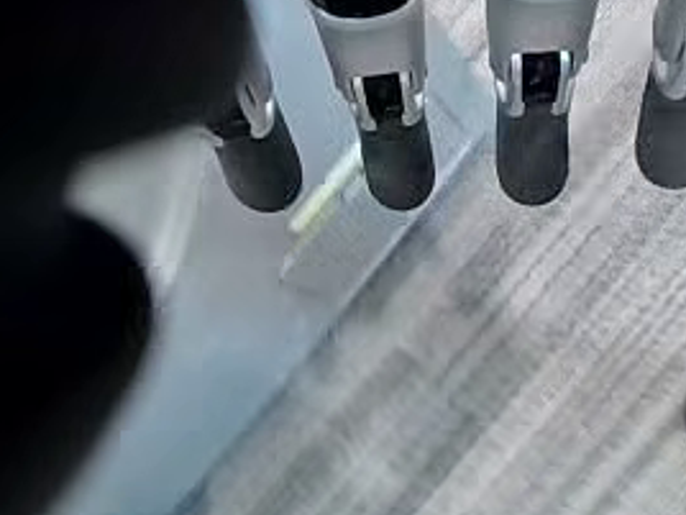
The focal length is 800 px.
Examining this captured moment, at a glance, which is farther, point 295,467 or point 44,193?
point 295,467

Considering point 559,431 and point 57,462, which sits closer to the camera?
point 57,462

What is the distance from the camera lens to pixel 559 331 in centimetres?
55.0

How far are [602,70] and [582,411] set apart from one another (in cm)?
23.4

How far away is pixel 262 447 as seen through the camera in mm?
615

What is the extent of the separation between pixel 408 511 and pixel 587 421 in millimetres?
139

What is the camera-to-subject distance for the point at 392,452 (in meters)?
0.581

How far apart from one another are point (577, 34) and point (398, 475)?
19.23 inches

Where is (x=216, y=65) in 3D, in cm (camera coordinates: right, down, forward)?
(-1.1, -1.7, 7.0)

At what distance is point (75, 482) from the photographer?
2.95 inches

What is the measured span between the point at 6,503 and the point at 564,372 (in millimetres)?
518

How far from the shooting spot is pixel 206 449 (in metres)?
0.615

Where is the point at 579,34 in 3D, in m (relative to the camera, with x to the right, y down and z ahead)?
(0.039, -0.037, 0.129)

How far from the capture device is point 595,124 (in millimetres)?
547

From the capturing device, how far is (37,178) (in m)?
0.058

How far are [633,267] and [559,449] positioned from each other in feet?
0.433

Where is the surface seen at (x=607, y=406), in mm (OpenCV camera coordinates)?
(176, 98, 536)

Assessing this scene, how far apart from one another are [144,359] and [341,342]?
525 mm

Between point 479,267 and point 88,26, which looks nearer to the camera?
point 88,26

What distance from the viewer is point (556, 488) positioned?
54.4 cm

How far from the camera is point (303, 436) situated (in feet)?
1.982
